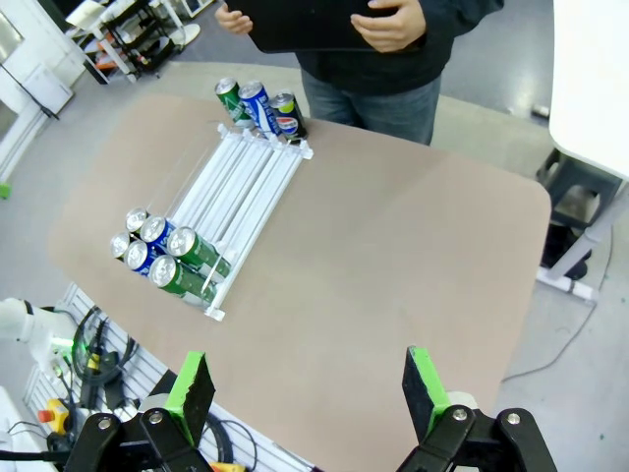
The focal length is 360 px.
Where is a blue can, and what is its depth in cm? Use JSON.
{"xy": [141, 255], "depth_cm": 54.0}
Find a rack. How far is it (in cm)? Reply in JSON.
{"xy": [228, 197], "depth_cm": 71.5}
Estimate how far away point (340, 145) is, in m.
0.701
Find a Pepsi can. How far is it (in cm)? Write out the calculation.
Pixel: (289, 118)
Edges: (277, 120), (300, 111)
Size in the image = √((300 - 277)² + (120 - 111)²) = 25 px
Physical size ≈ 4.8 cm
Distance from the camera = focal length · physical size / size in the image = 360 · 4.8 / 25 = 69.1 cm
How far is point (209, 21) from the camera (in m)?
2.818
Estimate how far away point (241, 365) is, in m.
0.570
